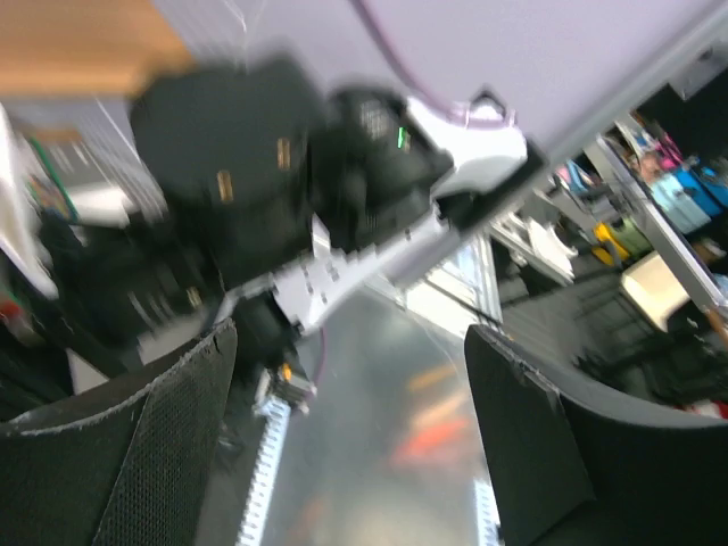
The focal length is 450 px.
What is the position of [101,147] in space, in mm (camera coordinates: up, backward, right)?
(179, -619, -369)

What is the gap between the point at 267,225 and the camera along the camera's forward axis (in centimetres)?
17.2

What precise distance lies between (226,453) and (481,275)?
0.77 metres

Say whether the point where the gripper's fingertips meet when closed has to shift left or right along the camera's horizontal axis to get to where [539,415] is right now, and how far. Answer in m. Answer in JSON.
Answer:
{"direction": "right", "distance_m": 0.039}

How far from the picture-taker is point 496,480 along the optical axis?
11.8 cm

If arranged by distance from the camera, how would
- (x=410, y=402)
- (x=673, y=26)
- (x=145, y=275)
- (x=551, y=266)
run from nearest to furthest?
(x=145, y=275) < (x=673, y=26) < (x=410, y=402) < (x=551, y=266)

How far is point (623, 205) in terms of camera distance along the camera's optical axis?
80.0cm

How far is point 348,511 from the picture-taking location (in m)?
0.56

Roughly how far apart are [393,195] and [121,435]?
0.17 meters

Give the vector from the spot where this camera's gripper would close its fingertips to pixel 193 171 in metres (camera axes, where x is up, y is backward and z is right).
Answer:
(0.051, 0.011, -0.050)

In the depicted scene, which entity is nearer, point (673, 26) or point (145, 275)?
point (145, 275)

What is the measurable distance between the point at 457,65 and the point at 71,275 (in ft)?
1.79

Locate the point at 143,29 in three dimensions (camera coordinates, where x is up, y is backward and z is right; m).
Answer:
(0.242, -0.433, -0.217)

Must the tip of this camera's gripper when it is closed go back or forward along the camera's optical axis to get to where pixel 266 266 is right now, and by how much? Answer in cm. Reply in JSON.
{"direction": "forward", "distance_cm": 6.3}

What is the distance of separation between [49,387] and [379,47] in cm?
54.9

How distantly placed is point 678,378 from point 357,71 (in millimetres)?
3621

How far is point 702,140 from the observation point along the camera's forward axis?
66.0 centimetres

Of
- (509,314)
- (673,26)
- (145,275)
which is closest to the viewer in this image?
(145,275)

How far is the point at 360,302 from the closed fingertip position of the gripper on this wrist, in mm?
640

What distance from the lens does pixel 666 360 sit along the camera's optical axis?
3236 millimetres

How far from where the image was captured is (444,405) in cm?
76.7

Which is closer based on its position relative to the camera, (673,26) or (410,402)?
(673,26)

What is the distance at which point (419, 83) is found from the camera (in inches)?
23.88

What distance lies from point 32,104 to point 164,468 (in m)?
0.71

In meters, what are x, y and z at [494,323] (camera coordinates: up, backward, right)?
(-0.110, -1.019, 0.295)

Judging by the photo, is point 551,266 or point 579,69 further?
point 551,266

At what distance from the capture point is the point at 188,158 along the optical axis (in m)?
0.14
